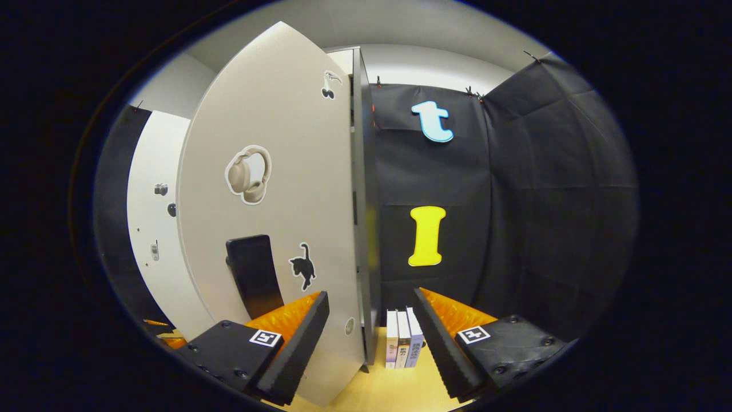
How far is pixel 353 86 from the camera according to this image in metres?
0.277

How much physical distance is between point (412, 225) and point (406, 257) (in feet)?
0.528

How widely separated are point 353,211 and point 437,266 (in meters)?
0.653

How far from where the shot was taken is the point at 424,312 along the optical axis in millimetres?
104

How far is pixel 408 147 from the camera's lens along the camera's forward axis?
74.4cm

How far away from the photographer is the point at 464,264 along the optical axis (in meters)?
0.766

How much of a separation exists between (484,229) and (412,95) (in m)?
0.864

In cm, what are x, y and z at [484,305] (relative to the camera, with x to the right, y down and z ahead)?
(61.4, 56.3, 68.6)

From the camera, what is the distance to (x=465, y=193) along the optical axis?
2.468ft

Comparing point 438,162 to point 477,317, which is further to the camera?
point 438,162

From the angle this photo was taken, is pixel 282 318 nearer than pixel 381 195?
Yes

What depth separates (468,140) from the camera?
750 millimetres

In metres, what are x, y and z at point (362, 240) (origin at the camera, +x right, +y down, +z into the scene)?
(-0.008, 0.053, 0.291)

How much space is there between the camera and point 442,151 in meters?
0.748

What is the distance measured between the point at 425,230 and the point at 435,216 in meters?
0.082

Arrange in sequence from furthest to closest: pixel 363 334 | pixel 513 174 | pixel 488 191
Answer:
pixel 488 191 > pixel 513 174 > pixel 363 334

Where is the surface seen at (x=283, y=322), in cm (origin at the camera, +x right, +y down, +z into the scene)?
(-5.2, 7.8, 8.3)

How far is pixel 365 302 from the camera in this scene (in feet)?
0.971

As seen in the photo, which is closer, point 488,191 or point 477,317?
point 477,317

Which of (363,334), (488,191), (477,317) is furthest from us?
(488,191)

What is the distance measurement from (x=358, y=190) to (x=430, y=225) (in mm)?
557

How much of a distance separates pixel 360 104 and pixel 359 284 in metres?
0.365

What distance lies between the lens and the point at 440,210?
751 mm
